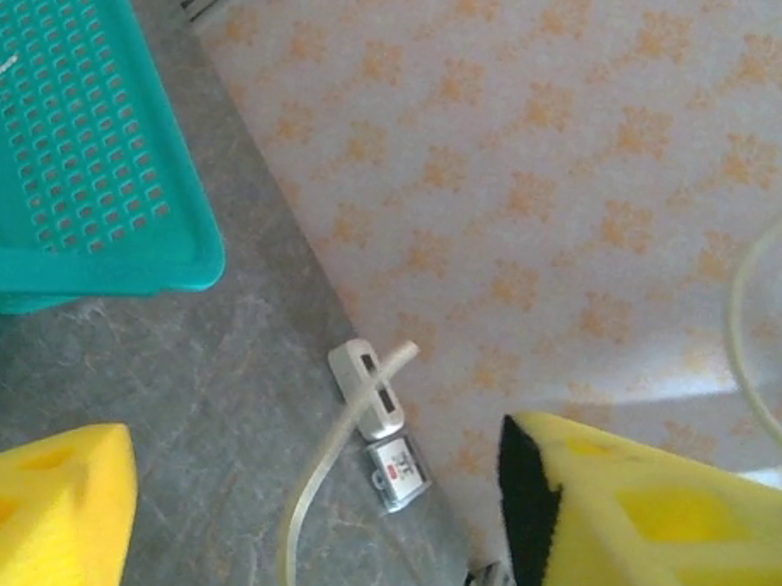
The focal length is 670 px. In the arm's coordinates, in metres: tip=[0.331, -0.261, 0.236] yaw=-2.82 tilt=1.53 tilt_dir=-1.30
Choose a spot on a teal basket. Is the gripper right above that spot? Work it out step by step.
Teal basket: at (34, 196)
Going straight down, the gripper lands: below the image
Gap right in the image ≈ -0.015 m
Gap up in the image ≈ 0.260 m
Image right, in the arm's axes = (cos(yaw), sin(yaw)) = (cos(-2.82), sin(-2.82)) = (-0.949, -0.316)
Image up, in the arm's axes = (-sin(yaw), cos(yaw)) = (0.316, -0.949)
Move = gap right × image right + gap up × image up = -0.015 × (-0.949, -0.316) + 0.260 × (0.316, -0.949) = (0.096, -0.242) m
Target = tip + move = (0.331, -0.261) + (0.096, -0.242) = (0.427, -0.503) m
Distance to move = √(0.096² + (-0.242)²) = 0.260 m
Lined up (within 0.02 m)? 0.260 ≥ 0.02, so no
